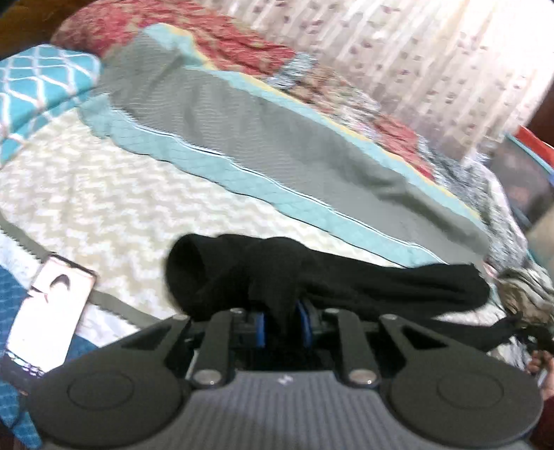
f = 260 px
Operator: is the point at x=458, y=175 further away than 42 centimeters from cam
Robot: yep
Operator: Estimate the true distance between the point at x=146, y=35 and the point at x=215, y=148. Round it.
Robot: about 40 centimeters
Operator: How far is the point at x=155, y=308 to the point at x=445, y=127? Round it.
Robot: about 154 centimeters
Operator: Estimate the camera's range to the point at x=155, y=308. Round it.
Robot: about 24 centimeters
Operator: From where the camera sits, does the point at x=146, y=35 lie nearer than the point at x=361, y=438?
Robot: nope
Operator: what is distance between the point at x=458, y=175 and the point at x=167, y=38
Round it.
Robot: about 128 centimeters
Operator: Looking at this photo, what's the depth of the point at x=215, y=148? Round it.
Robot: about 51 centimeters
